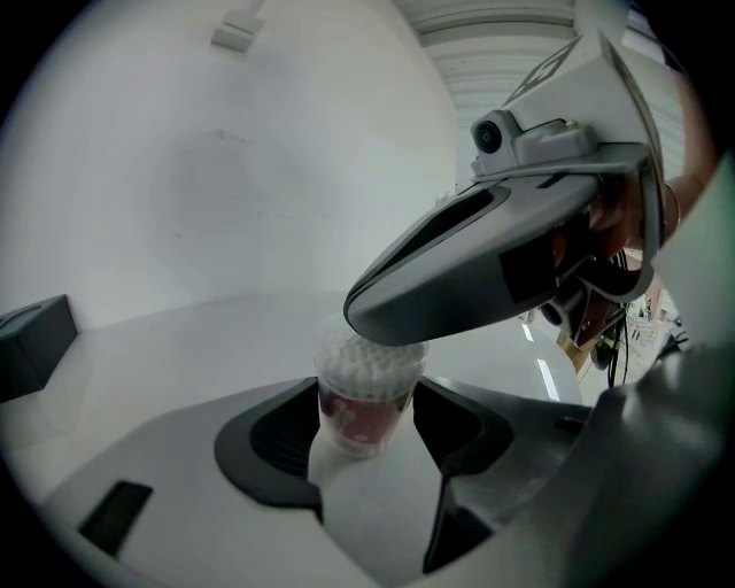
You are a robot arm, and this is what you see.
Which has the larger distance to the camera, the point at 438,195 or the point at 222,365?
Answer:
The point at 438,195.
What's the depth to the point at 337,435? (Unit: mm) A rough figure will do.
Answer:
81 millimetres.
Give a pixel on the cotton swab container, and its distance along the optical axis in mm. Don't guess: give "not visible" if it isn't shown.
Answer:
364,403, 68 millimetres
